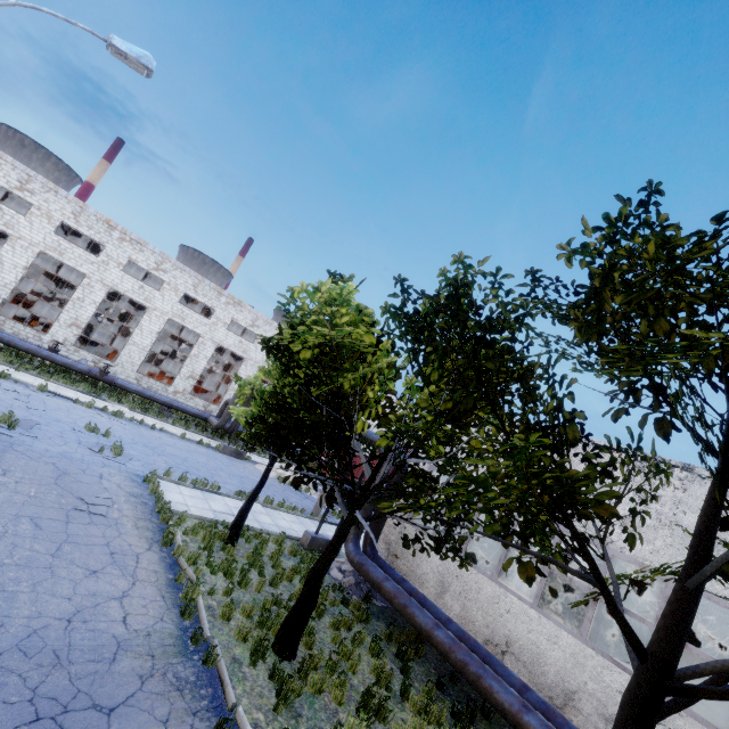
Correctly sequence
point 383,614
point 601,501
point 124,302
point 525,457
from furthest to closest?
point 124,302 → point 383,614 → point 601,501 → point 525,457

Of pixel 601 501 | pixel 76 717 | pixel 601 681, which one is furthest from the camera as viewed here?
pixel 601 681

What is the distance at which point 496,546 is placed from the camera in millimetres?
21031

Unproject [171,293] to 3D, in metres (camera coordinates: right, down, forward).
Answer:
(-16.12, -5.94, 30.44)

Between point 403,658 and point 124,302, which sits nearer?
point 403,658

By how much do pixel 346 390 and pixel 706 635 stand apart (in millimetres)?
20135

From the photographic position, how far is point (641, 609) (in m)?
16.5

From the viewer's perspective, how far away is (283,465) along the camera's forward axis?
26.4 meters

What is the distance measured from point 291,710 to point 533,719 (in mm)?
5219

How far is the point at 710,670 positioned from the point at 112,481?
49.4 ft

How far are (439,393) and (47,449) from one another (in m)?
13.8

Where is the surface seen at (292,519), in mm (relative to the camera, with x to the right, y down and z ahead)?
(-3485, 7492, 17562)

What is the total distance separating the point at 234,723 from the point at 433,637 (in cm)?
581

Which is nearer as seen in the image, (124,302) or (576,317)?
(576,317)

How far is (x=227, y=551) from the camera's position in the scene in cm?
1109

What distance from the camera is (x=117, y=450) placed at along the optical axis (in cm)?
1472

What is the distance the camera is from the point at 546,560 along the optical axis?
4.93 m

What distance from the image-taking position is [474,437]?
650 centimetres

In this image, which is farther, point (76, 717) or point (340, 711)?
point (340, 711)

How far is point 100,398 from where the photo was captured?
22969mm

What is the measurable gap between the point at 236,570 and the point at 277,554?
2.66m

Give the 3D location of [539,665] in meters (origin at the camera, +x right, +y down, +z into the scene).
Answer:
(4.68, 8.06, 9.75)

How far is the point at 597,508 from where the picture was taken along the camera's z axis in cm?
551
